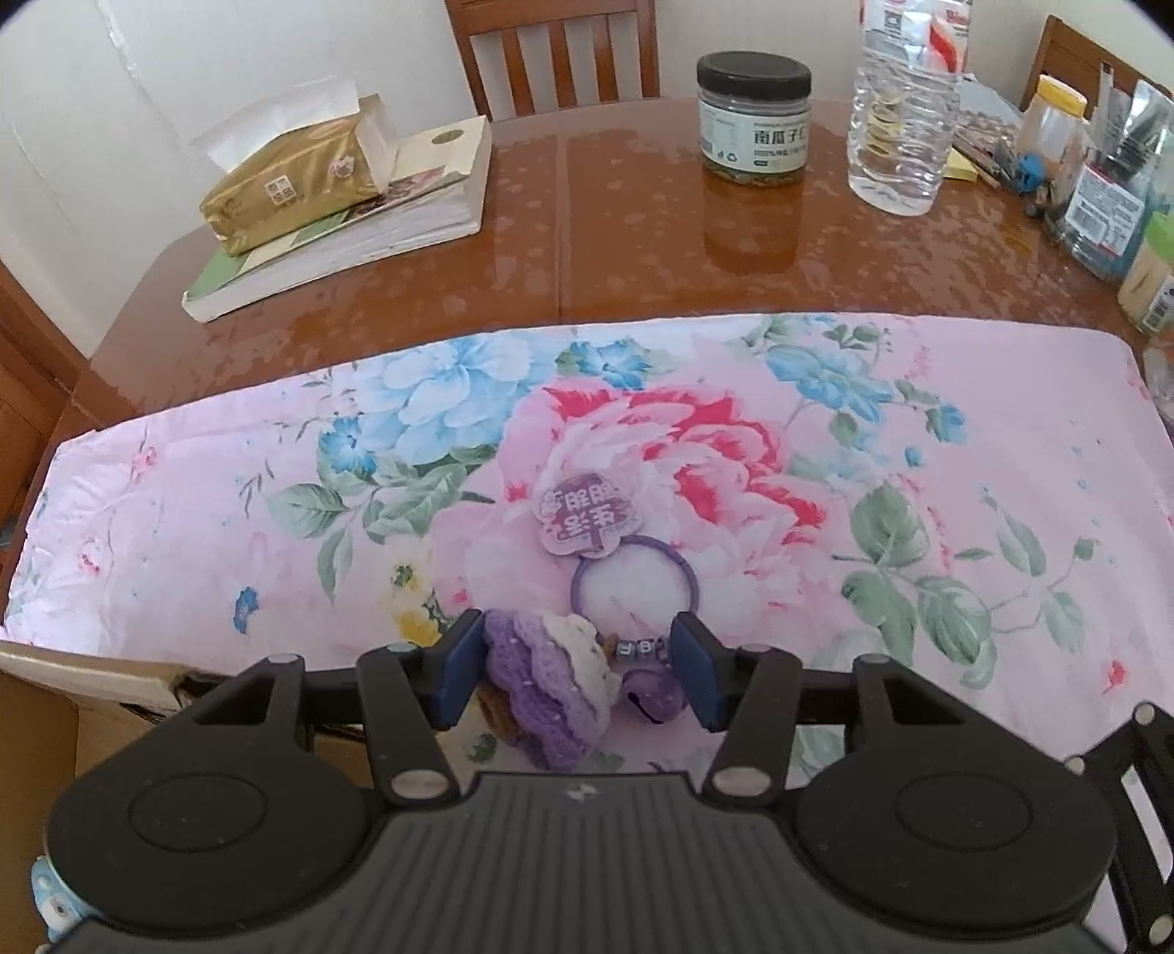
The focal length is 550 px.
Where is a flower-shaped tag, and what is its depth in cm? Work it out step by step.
Position in the image: (582, 517)
Endpoints: (540, 535), (631, 499)
Span in the image = sqrt((631 - 540)^2 + (535 - 499)^2) = 98 px
True span ≈ 3.6 cm
Depth = focal length * true span / span in the image = 550 * 3.6 / 98 = 20.2 cm
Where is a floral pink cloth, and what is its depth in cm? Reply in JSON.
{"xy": [916, 514], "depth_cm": 17.6}
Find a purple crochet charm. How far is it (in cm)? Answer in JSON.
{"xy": [555, 678], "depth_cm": 13.6}
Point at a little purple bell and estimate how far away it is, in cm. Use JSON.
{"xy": [652, 696], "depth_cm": 15.7}
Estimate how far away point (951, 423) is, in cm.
19.1
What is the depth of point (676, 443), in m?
0.208
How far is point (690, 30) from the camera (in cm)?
74.6
